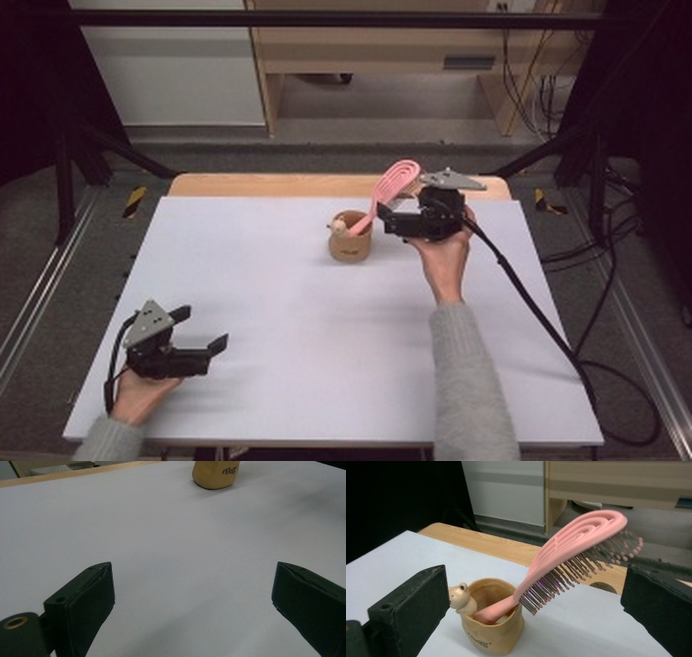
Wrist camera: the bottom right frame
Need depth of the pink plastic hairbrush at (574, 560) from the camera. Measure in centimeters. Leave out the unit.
12.8
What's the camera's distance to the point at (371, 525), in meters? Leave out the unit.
1.063
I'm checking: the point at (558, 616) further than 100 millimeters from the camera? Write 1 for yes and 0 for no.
1
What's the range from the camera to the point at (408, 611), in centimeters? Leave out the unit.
6.1
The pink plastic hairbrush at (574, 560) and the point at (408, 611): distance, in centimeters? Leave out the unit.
10.4
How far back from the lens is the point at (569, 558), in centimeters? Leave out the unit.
12.1
